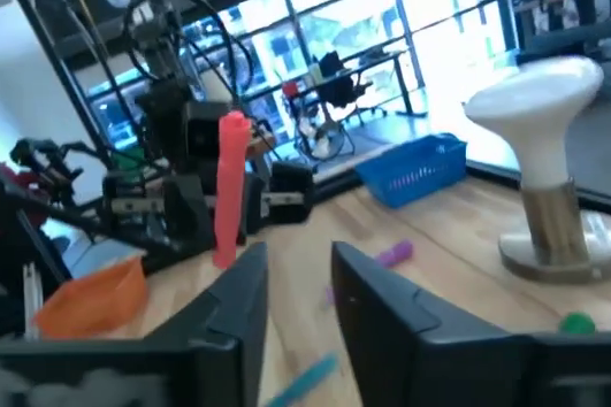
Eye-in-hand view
### What is the full left/right, up/down, forward/back move of the jaws toward the orange marker at pixel (235, 124)?
1. left by 27 millimeters; down by 26 millimeters; forward by 80 millimeters 2. left by 27 millimeters; up by 26 millimeters; forward by 80 millimeters 3. right by 27 millimeters; down by 26 millimeters; forward by 80 millimeters 4. right by 27 millimeters; up by 26 millimeters; forward by 80 millimeters
2.

### lateral delta fingertips to the green-capped marker at pixel (578, 324)
1. left by 208 millimeters 2. right by 208 millimeters
2.

### Tool tip moves 200 millimeters along its heading. Still short of the green-capped marker at pixel (578, 324) afterwards?
1. Yes 2. No
2.

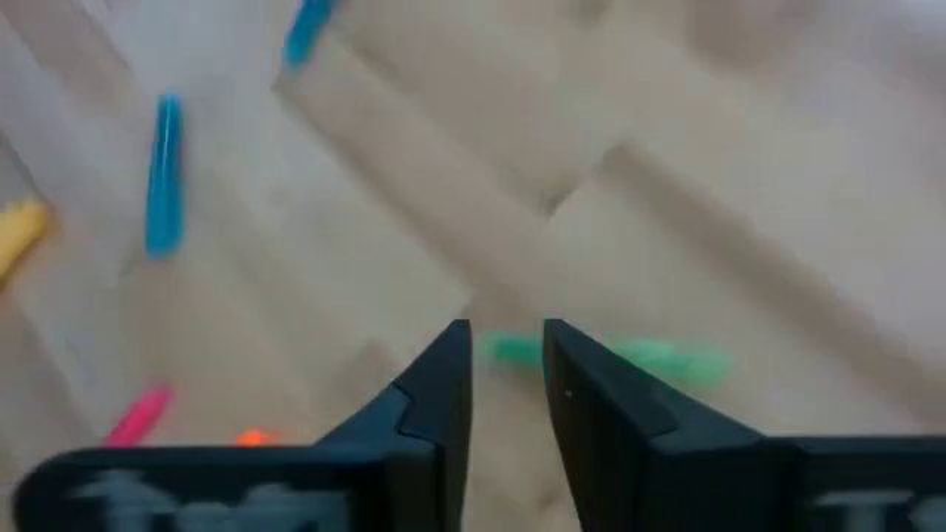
### lateral delta fingertips to the yellow marker at pixel (24, 219)
1. left by 247 millimeters 2. right by 247 millimeters
1.

### Tool tip moves 200 millimeters along its heading. Still short of the yellow marker at pixel (24, 219) afterwards?
1. Yes 2. No
2.

